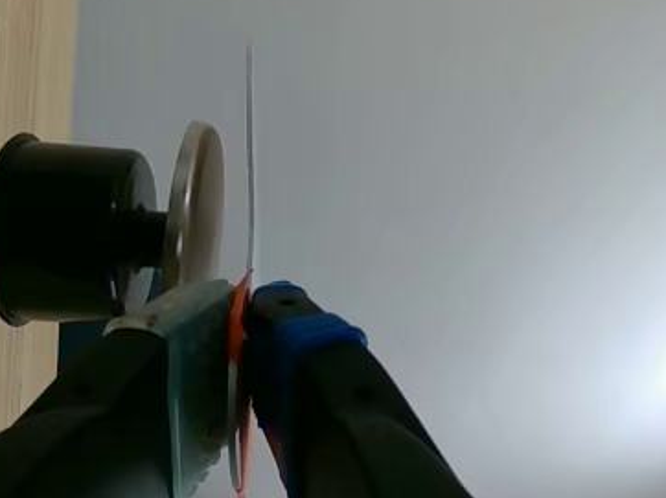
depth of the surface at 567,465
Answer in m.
2.1 m.
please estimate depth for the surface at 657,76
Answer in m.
1.1 m.
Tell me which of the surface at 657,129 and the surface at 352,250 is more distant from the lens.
The surface at 352,250.
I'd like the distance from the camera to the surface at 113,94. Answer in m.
1.2 m.
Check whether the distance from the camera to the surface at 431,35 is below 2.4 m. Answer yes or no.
Yes.
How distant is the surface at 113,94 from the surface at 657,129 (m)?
0.9 m.
